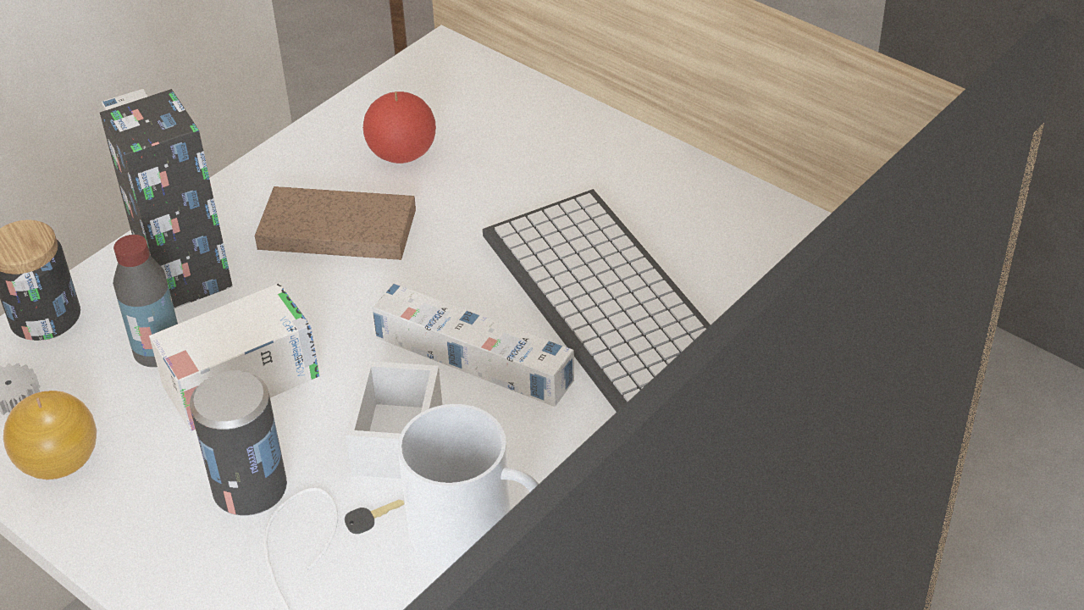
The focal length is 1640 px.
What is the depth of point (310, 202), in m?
1.701
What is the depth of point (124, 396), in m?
1.536
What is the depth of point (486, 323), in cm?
153.4
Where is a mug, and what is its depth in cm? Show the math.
Pixel: (452, 458)
Opposite edges: (406, 515), (502, 427)
Apparent span = √((502 - 406)² + (515 - 427)²) = 130 px
True span ≈ 10.8 cm
Depth = focal length · true span / apparent span = 1640 · 10.8 / 130 = 136.2 cm
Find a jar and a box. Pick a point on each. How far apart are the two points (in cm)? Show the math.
Jar: pixel (35, 281), depth ≈ 153.6 cm
Box: pixel (237, 343), depth ≈ 148.5 cm
Difference across the image ≈ 20.7 cm
Depth difference = 153.6 - 148.5 = 5.1 cm
Total distance = √(difference across the image² + depth difference²) = √(20.7² + 5.1²) = 21.3 cm
